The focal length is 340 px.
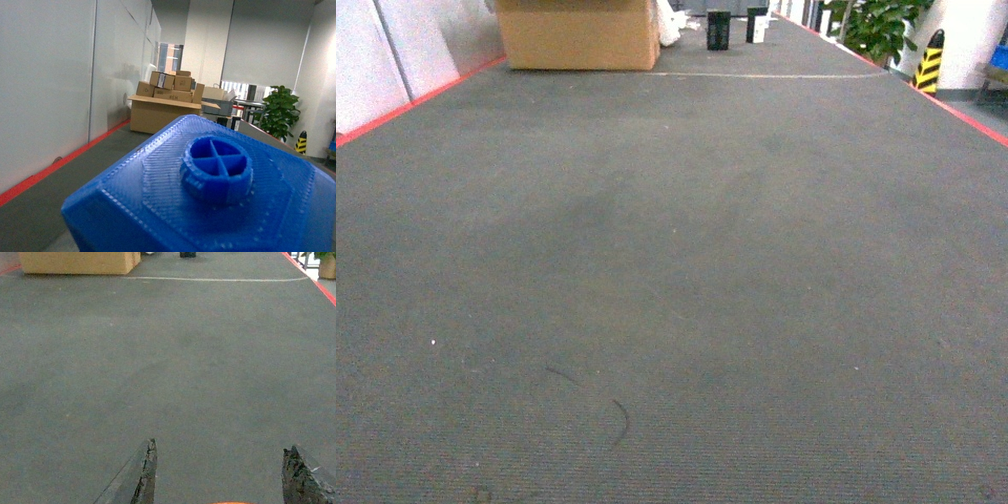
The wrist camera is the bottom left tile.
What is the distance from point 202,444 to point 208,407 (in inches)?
3.92

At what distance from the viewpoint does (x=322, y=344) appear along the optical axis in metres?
0.808

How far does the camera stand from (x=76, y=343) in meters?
0.841

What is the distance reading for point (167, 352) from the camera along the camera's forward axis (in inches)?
30.79

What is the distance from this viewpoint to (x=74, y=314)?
102.2 cm

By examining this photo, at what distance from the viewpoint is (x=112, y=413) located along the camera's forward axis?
22.82 inches

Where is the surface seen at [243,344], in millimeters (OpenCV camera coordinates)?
(185, -82, 817)

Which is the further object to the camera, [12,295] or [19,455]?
[12,295]

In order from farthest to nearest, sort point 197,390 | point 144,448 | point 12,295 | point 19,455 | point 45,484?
point 12,295 > point 197,390 > point 19,455 > point 45,484 > point 144,448

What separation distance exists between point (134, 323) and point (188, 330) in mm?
156

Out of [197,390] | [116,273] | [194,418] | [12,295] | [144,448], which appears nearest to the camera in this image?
[144,448]

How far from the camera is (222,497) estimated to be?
41.8cm

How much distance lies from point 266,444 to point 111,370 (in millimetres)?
360

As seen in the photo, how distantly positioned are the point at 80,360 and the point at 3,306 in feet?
1.740

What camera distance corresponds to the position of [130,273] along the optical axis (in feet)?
4.803

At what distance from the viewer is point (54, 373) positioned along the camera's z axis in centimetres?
71.1

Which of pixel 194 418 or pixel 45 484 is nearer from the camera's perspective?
pixel 45 484

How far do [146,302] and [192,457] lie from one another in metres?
0.730

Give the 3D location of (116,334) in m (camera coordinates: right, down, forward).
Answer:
(-0.134, -0.112, 0.879)

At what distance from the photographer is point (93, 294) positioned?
47.47 inches

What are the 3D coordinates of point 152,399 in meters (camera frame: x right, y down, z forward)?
(-0.027, 0.039, 0.613)

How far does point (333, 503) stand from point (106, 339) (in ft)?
2.689

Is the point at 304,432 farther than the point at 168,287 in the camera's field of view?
No
